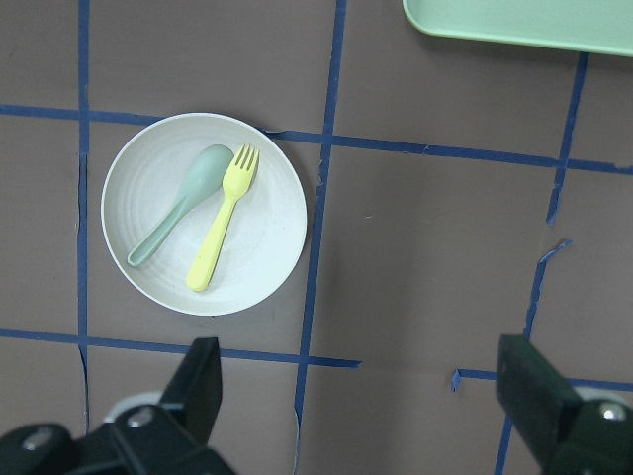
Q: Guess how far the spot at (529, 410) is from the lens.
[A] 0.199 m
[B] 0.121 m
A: [B]
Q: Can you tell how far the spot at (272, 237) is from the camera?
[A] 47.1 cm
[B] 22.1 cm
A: [A]
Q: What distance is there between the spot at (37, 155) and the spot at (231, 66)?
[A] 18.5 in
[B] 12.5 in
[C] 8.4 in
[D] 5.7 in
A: [C]
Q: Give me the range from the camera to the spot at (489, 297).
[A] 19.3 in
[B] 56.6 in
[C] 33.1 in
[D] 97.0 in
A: [A]
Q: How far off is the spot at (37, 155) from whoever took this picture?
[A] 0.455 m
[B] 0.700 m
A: [A]
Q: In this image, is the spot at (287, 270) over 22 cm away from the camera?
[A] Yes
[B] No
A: [A]
